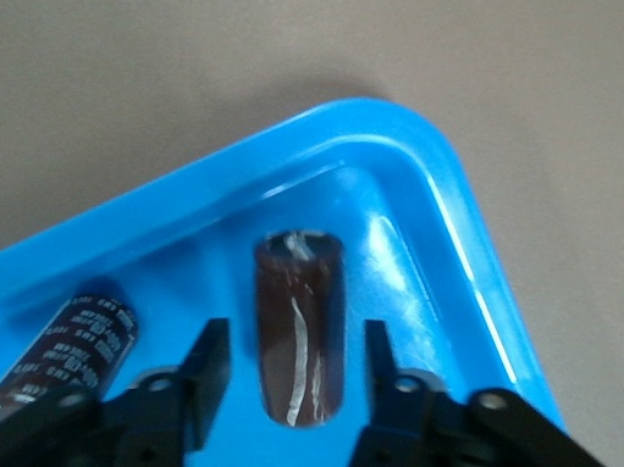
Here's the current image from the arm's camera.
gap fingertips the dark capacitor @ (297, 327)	3 cm.
